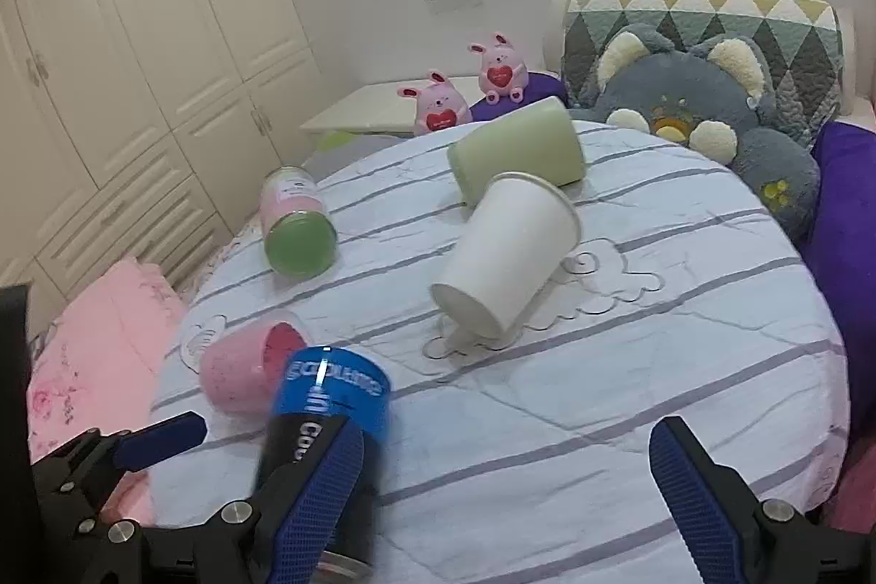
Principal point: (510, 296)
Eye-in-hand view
> Compute the position of the grey plush toy relative to the camera in inches. Axis convention: x right, y down, z forward.
[15.3, -15.5, 27.9]
